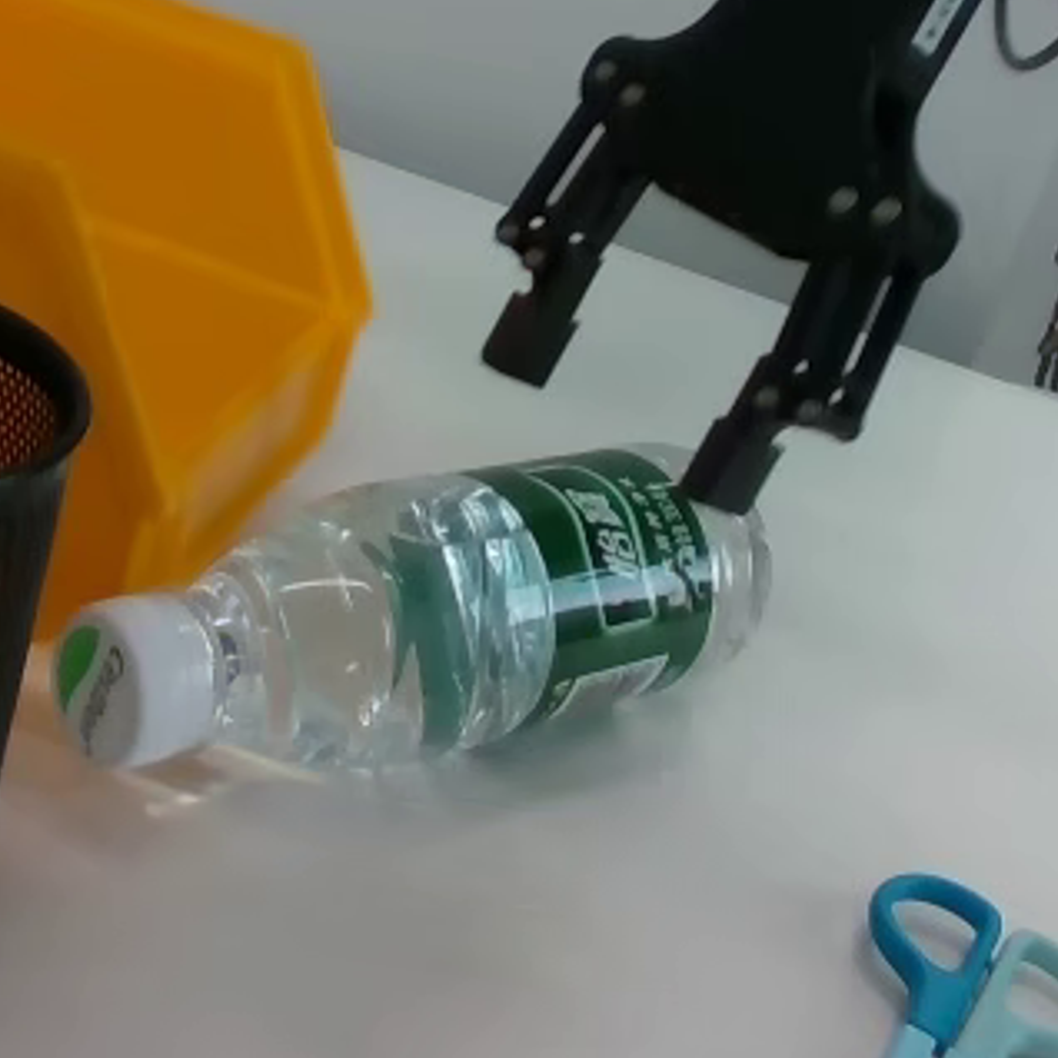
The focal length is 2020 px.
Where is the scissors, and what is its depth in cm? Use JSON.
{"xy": [966, 1033], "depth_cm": 40.0}
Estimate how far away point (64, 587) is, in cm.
40.9
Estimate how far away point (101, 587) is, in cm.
40.6
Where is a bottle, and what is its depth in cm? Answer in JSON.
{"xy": [424, 617], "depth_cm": 41.4}
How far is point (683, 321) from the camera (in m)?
0.77
